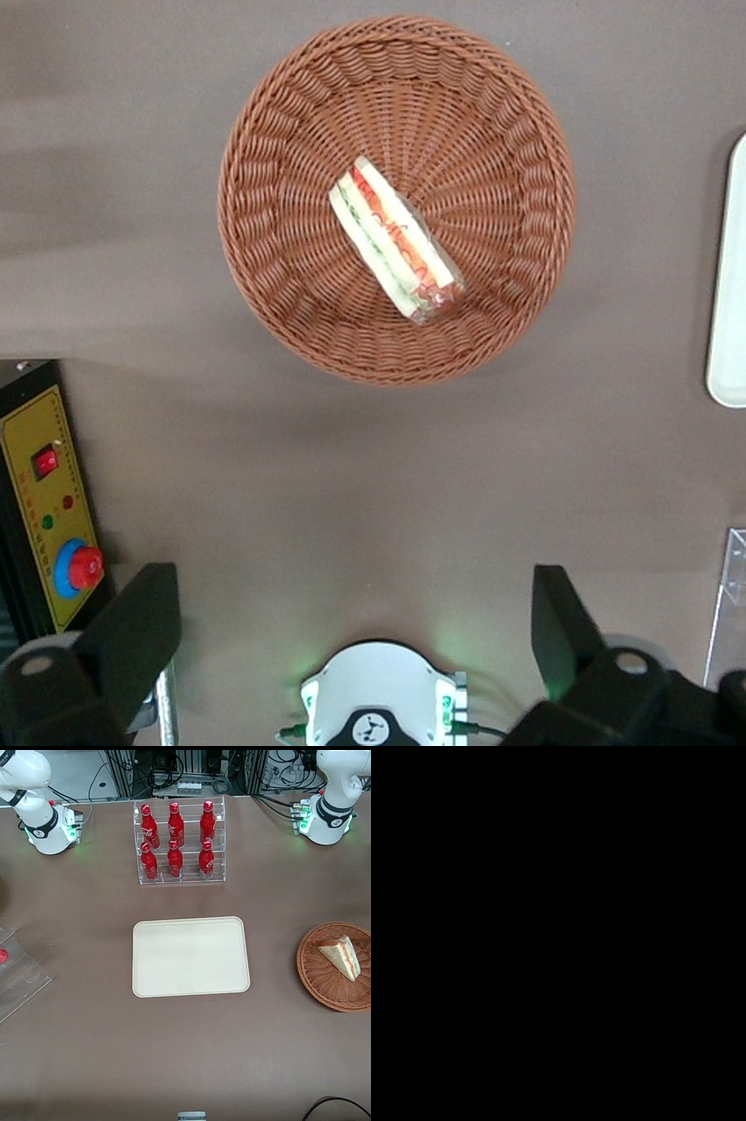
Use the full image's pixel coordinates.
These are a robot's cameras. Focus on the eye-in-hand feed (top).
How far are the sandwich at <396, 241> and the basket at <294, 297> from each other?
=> Around 0.136 metres.
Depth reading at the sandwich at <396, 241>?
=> Around 0.459 metres.
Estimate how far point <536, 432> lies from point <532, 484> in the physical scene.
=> Around 0.061 metres.
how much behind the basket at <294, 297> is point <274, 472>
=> Around 0.091 metres.
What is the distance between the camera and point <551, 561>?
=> Around 0.663 metres.
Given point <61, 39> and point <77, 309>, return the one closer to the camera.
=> Point <61, 39>.
